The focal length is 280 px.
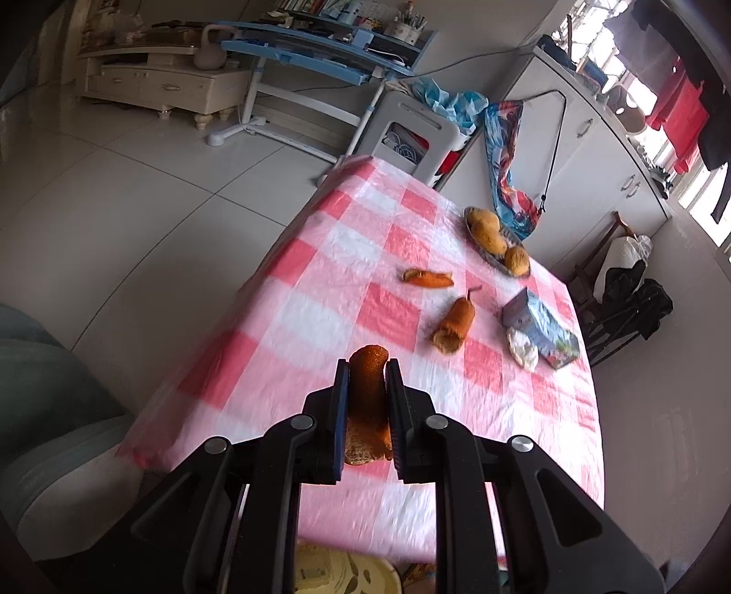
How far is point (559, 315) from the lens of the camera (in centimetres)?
40.4

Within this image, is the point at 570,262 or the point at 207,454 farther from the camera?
the point at 570,262

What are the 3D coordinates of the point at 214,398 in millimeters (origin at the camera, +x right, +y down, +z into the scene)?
(-87, 60, 140)

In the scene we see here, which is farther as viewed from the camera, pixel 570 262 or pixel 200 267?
pixel 570 262

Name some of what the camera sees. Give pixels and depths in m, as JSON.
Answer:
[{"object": "pink checked tablecloth", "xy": [319, 320], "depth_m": 0.208}, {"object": "orange peel", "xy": [368, 402], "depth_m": 0.108}]

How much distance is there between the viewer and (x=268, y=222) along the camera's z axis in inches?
33.60

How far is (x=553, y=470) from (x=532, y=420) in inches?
9.75

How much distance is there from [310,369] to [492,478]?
0.140 m

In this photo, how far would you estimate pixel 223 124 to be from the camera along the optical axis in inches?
43.32

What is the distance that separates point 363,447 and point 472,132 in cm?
118.1

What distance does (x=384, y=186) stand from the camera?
0.378 meters

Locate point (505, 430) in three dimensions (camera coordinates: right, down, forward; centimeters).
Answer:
(13.5, 12.7, 21.9)

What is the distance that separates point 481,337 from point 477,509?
259mm

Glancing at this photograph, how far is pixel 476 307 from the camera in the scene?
30.8cm

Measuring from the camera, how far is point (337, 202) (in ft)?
0.995

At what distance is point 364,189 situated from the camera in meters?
0.347

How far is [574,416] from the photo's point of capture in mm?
270

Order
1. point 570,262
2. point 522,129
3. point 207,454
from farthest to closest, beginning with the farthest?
point 570,262 > point 522,129 > point 207,454
